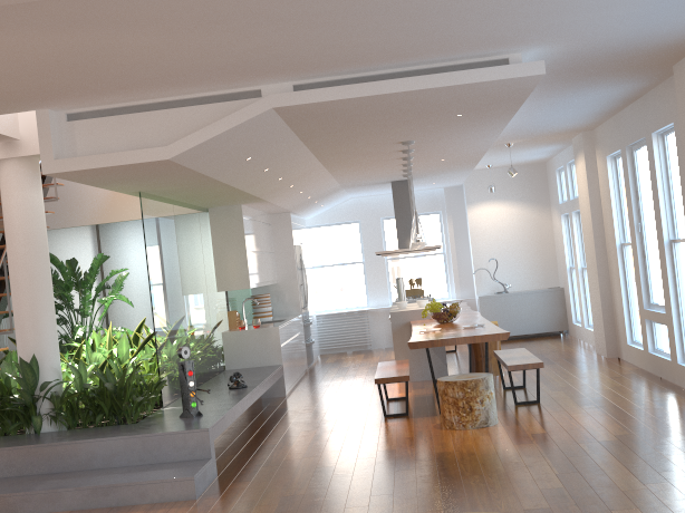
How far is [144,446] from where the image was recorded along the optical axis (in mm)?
7130

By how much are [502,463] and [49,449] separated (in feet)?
10.7

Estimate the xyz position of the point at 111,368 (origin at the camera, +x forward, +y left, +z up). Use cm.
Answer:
(872, 205, -99)

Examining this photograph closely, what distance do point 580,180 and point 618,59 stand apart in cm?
509

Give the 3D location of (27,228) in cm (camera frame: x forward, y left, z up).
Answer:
(785, 252, 23)

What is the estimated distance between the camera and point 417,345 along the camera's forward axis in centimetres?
863

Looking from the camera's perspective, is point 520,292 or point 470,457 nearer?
point 470,457

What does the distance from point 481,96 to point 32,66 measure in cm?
319

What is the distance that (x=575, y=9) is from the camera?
18.2 feet

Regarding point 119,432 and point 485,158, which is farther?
point 485,158

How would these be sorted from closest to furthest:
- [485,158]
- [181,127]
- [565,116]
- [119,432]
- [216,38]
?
[216,38]
[181,127]
[119,432]
[565,116]
[485,158]

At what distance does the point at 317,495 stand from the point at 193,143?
2.45 metres

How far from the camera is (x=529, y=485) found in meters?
5.95

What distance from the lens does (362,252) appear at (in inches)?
653

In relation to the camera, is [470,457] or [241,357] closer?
[470,457]

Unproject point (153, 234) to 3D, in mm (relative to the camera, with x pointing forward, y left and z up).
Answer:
(8852, 1701, 196)

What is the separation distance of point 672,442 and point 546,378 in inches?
151

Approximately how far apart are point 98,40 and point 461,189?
11.7 metres

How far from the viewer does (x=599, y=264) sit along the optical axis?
38.8 feet

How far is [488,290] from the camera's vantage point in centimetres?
1580

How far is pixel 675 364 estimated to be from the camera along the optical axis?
9.23 m

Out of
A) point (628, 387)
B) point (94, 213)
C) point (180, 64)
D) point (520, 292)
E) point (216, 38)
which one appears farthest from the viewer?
point (520, 292)

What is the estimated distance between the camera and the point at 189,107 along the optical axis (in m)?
6.74
